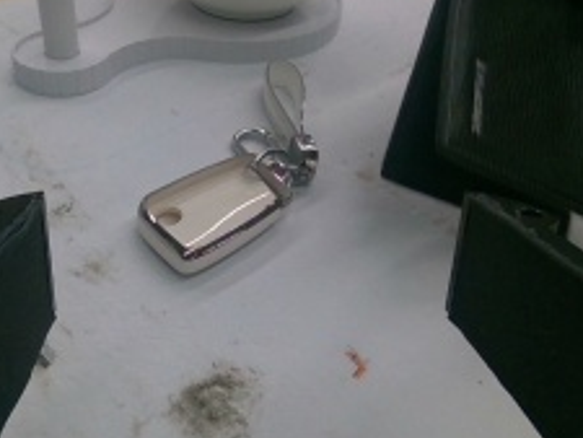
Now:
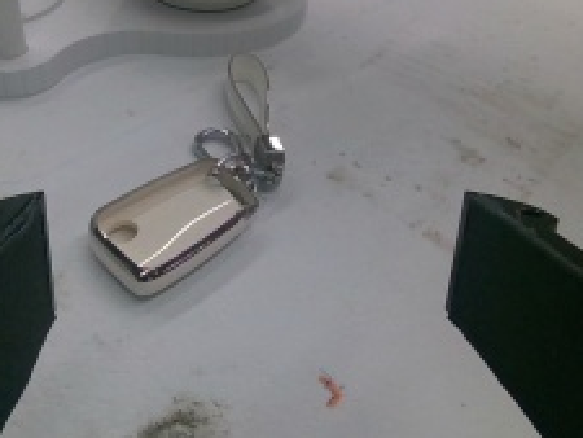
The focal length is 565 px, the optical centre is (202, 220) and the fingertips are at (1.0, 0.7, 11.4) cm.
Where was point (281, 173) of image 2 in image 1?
[314, 169]
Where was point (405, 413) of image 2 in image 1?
[425, 386]
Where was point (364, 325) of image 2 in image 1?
[388, 308]
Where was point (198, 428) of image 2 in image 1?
[235, 390]
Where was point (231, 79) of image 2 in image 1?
[269, 84]
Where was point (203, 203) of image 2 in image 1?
[242, 194]
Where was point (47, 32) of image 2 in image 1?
[98, 37]
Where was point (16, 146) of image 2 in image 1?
[70, 139]
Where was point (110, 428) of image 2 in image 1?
[155, 386]
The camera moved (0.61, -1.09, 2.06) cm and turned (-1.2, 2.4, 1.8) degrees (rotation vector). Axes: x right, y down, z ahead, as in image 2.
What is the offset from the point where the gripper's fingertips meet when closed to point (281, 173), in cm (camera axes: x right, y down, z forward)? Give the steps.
Match in image 1: (314, 169)
Lens distortion: small
Corrected for the turn = (314, 169) rotated by (1.2, -2.4, -1.8) degrees = (288, 154)
Parallax in y = 154 − 173 = -19 px
Pixels from centre = 154 − 220 = -66 px
Depth = (focal length × move down − pixels from centre × move ahead) ÷ parallax = (565 × (-1.09) − (-66) × 2.06) ÷ (-19) = (-615.85 − (-135.96)) ÷ (-19) = -479.89 ÷ (-19) = 25.3 cm
Right of the camera = (x − centre x) × depth ÷ focal length = (281 − 202) × 25.3 ÷ 565 = 3.5 cm
Down from the camera = (y − centre y) × depth ÷ focal length = (173 − 220) × 25.3 ÷ 565 = -2.1 cm
From the fingertips = (right, down, depth) − fingertips = (3.5, -2.1, 25.3) − (1.0, 0.7, 11.4) = (2.5, -2.8, 13.9) cm
Between the fingers? no
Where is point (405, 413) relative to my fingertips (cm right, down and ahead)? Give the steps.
Match in image 1: (425, 386)
Lens distortion: small
Corrected for the turn = (425, 386) rotated by (1.2, -2.4, -1.8) degrees = (402, 364)
Parallax in y = 364 − 413 = -49 px
Pixels from centre = 364 − 220 = 144 px
Depth = (focal length × move down − pixels from centre × move ahead) ÷ parallax = (565 × (-1.09) − 144 × 2.06) ÷ (-49) = (-615.85 − 296.64) ÷ (-49) = -912.49 ÷ (-49) = 18.6 cm
Right of the camera = (x − centre x) × depth ÷ focal length = (405 − 202) × 18.6 ÷ 565 = 6.7 cm
Down from the camera = (y − centre y) × depth ÷ focal length = (413 − 220) × 18.6 ÷ 565 = 6.4 cm
From the fingertips = (right, down, depth) − fingertips = (6.7, 6.4, 18.6) − (1.0, 0.7, 11.4) = (5.7, 5.7, 7.2) cm
Between the fingers? no
